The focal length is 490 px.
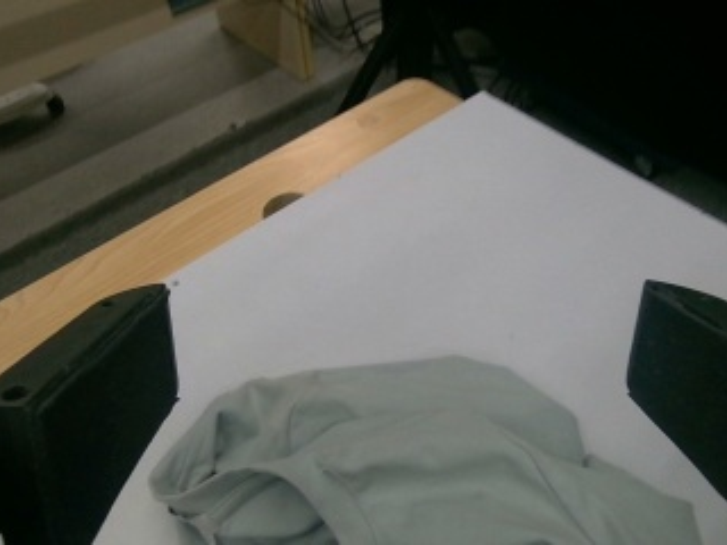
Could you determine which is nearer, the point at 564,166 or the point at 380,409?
the point at 380,409

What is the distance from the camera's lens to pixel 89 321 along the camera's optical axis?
0.075 m

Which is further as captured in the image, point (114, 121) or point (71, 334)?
point (114, 121)

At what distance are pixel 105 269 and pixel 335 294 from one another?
8.44 inches

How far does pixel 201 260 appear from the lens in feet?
1.328

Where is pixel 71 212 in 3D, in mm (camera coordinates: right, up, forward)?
(-767, 158, 1260)

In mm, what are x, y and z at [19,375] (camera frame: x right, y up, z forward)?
(-43, -13, 60)

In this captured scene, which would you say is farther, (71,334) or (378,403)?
(378,403)

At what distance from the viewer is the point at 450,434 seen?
0.774 feet

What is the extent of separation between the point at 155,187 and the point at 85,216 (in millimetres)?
195

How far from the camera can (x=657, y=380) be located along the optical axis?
9.0 cm

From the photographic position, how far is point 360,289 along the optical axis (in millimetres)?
380

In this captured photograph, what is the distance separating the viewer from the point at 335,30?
1756 mm

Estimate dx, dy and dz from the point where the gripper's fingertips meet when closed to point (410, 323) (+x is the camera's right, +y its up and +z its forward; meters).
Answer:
(0.027, -0.031, 0.248)

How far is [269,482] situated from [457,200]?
0.281 meters

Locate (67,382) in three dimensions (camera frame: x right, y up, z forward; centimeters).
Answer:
(-3.7, -1.4, 6.0)

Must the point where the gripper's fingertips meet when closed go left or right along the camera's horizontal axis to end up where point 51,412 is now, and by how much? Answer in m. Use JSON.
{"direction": "left", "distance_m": 0.044}

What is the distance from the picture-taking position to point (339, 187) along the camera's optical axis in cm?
45.0

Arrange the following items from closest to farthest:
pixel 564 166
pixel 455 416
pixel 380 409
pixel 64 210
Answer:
pixel 455 416 → pixel 380 409 → pixel 564 166 → pixel 64 210

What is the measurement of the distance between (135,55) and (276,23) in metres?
0.595

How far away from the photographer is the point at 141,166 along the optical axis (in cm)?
135.8

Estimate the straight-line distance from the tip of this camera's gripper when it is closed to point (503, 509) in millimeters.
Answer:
157

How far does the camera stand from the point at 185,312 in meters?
0.375

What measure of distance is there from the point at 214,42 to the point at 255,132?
57.8cm

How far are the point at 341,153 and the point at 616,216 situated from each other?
26.3cm

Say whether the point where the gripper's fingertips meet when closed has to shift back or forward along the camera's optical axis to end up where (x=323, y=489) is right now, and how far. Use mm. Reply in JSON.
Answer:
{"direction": "forward", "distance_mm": 114}

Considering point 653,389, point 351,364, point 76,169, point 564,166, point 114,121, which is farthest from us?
point 114,121
